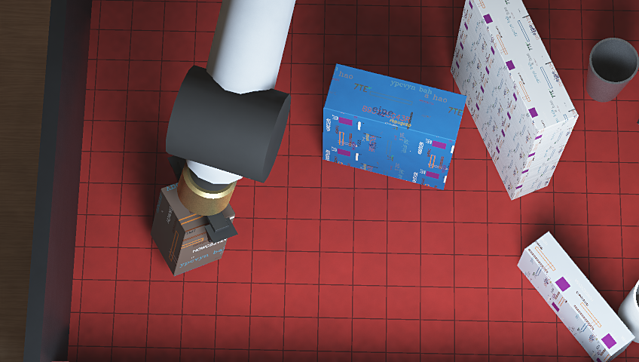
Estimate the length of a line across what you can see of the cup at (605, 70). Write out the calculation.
True size ≈ 9.1 cm
Edge pixels: (587, 91), (629, 44)
Apparent size = √((629 - 587)² + (91 - 44)²) = 63 px
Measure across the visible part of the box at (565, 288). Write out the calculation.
True size ≈ 17.8 cm
Edge pixels: (530, 245), (618, 354)
Apparent size = √((618 - 530)² + (354 - 245)²) = 140 px
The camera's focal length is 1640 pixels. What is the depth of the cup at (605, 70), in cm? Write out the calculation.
Depth = focal length · true size / apparent size = 1640 · 9.1 / 63 = 236.9 cm
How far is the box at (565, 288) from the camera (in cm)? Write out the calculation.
Depth = focal length · true size / apparent size = 1640 · 17.8 / 140 = 208.5 cm
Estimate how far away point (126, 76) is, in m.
2.29
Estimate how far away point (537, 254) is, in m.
2.12
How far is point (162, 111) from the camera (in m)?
2.27
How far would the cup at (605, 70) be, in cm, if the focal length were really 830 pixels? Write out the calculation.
Depth = focal length · true size / apparent size = 830 · 9.1 / 63 = 119.9 cm
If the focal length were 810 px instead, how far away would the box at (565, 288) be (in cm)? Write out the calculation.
Depth = focal length · true size / apparent size = 810 · 17.8 / 140 = 103.0 cm
